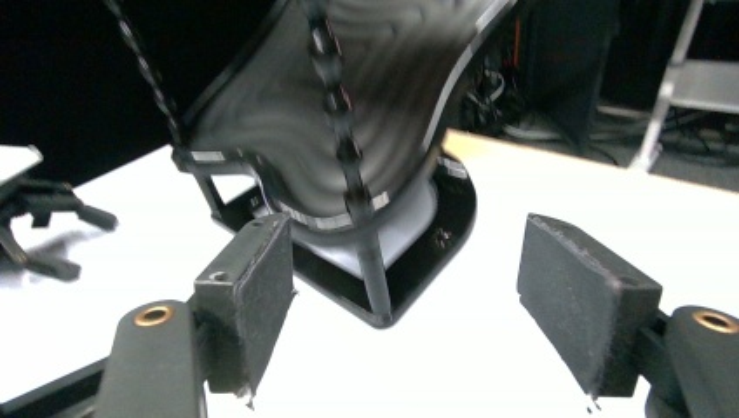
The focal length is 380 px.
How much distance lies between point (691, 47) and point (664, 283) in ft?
5.661

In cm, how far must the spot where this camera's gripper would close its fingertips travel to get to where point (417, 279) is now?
20.1

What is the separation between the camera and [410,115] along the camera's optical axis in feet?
0.850

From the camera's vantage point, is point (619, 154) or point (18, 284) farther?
point (619, 154)

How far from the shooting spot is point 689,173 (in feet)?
4.578

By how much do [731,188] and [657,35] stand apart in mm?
751

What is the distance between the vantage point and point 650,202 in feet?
1.144

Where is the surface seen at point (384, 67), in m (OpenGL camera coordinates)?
(0.013, 0.112, -0.295)

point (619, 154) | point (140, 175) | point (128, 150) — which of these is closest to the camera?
point (140, 175)

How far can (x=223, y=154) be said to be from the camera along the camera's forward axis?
32.5 centimetres

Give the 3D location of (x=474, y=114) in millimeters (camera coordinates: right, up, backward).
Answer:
(478, 429, -1688)

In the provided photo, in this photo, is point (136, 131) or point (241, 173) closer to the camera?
point (241, 173)

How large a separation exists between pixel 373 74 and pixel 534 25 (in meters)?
1.538

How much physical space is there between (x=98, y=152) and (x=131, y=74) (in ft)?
0.795

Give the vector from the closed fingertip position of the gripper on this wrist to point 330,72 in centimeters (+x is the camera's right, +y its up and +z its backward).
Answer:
(-2.6, 7.2, -6.2)

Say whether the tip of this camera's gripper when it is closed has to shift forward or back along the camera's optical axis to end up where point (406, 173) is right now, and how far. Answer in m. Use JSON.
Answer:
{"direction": "forward", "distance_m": 0.121}

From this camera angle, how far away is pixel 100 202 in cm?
51.8

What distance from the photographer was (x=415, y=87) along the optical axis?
269 millimetres

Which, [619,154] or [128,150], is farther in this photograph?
[619,154]

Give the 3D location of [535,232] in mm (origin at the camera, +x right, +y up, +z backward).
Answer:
(41, -5, -91)

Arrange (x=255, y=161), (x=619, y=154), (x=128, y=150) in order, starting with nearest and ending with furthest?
(x=255, y=161)
(x=128, y=150)
(x=619, y=154)

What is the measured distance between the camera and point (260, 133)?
13.25 inches

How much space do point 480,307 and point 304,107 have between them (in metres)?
0.219

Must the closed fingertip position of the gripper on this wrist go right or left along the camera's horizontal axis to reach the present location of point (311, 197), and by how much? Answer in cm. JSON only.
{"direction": "left", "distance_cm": 4.7}

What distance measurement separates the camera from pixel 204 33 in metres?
1.147

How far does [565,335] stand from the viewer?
3.20 inches

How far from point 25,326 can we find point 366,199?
371 mm
